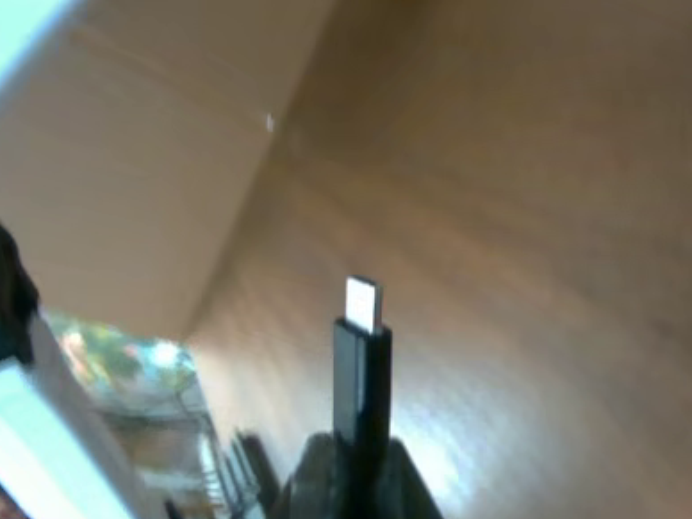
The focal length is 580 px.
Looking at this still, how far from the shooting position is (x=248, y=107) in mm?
901

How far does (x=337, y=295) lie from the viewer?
60.7cm

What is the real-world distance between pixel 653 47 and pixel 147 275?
806mm

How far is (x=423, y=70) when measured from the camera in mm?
596

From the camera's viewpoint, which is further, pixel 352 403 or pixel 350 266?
pixel 350 266

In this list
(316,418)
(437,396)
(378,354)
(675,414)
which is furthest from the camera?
(316,418)

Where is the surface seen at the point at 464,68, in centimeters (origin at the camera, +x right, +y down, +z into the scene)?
(11.2, -18.0, 53.7)

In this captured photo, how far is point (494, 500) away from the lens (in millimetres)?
366

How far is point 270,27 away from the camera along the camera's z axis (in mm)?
867

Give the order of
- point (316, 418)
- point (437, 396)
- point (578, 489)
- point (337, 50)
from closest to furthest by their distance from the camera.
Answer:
point (578, 489)
point (437, 396)
point (316, 418)
point (337, 50)

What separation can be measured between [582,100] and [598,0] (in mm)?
83

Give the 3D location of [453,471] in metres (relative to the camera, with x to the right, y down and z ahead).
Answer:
(0.076, 0.148, 0.402)

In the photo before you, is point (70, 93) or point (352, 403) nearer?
point (352, 403)

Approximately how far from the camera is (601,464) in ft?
1.026

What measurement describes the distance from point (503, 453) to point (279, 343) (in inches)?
14.43

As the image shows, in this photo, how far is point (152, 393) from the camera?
127.40 inches

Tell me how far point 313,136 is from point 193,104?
0.214 meters

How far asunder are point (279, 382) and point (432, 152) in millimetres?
310

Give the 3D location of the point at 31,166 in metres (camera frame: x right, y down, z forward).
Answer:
(-0.452, -0.134, 0.845)

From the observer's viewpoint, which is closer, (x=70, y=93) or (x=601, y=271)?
(x=601, y=271)

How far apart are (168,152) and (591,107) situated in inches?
26.36

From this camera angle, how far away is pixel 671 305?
1.001ft

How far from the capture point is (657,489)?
0.284m
